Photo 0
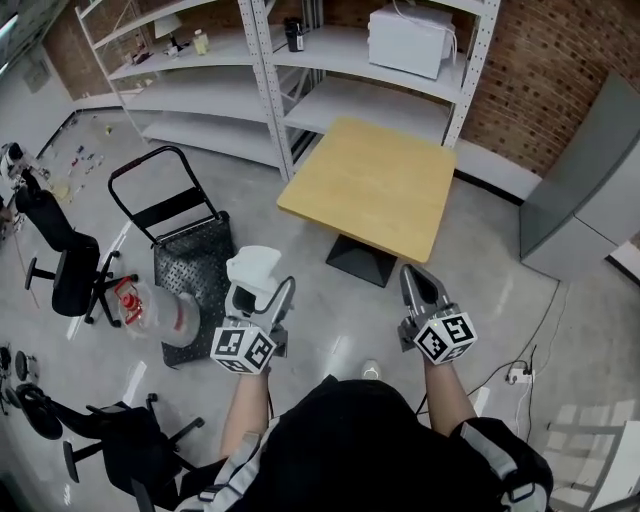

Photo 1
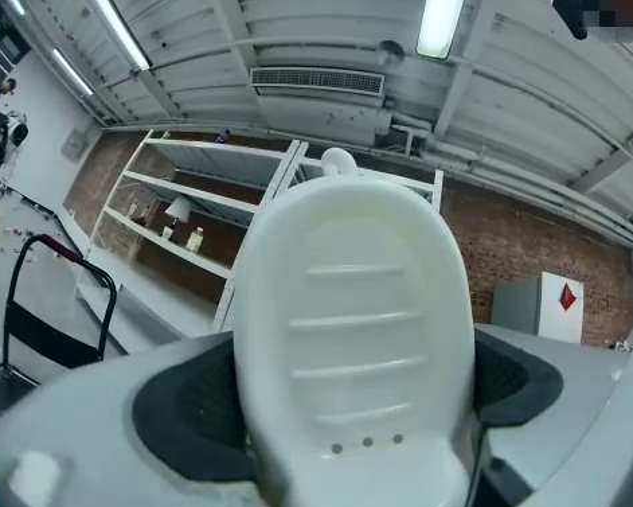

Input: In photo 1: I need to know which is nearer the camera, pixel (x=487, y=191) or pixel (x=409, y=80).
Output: I'd say pixel (x=409, y=80).
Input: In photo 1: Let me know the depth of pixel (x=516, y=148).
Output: Pixel (x=516, y=148) sits about 4.0 ft away.
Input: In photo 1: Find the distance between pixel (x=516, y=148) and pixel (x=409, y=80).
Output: ~4.2 ft
